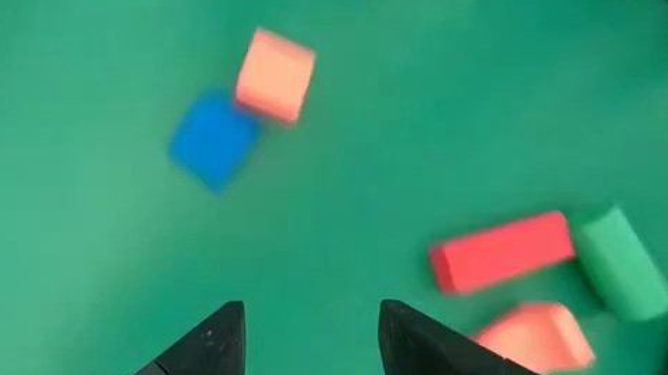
Q: Report fingertip-to-green block near (629, 282) range.
A: Estimated at 21.4 cm.
Q: What side-to-side motion aligns the claw with the blue block near (216, 134)?
A: Should be 3.3 cm left.
Q: Quick check: fingertips to the blue block near (216, 134), along the approach axis, how far?
A: The blue block near (216, 134) is 10.8 cm ahead.
